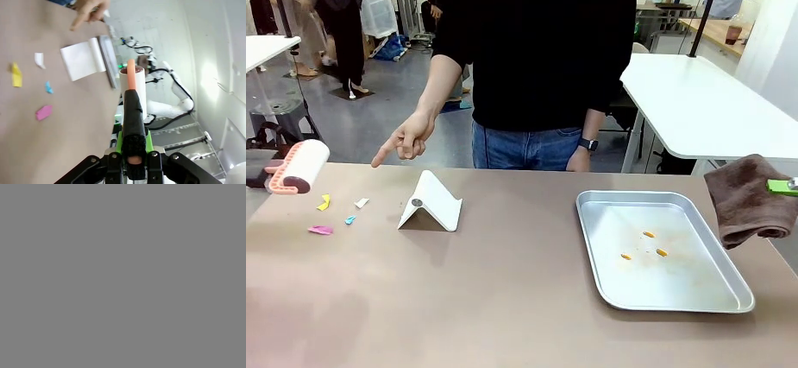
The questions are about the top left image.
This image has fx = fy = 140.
* **pixel [231, 137] distance to camera (m):** 2.1
* **the lint roller at [132, 82] camera distance (m):** 0.2
* **pixel [238, 66] or pixel [215, 90] nearer camera:** pixel [238, 66]
